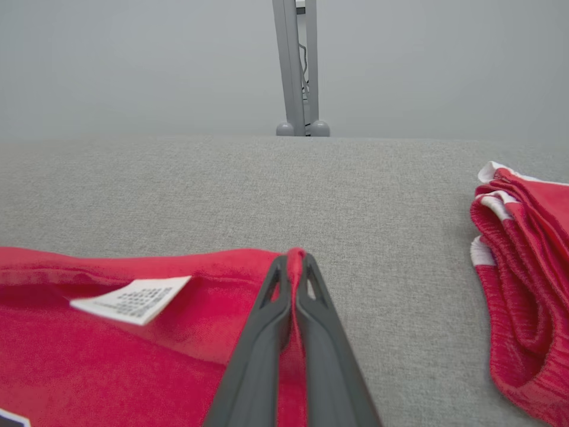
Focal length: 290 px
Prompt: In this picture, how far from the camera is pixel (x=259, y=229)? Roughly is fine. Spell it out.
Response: Twenty-two centimetres

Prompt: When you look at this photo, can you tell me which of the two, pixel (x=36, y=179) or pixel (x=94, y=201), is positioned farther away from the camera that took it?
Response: Pixel (x=36, y=179)

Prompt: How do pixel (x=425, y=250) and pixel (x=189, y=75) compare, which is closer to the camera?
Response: Pixel (x=425, y=250)

